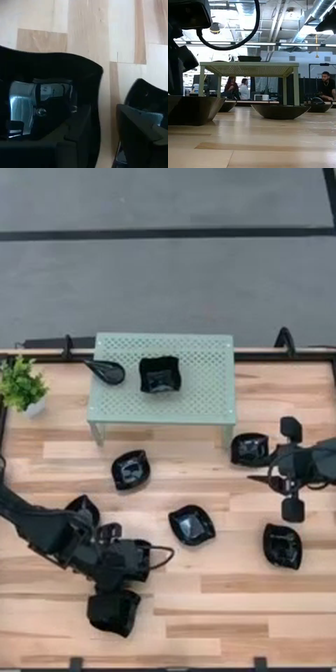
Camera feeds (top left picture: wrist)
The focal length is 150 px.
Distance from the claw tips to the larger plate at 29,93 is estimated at 6.2 centimeters.
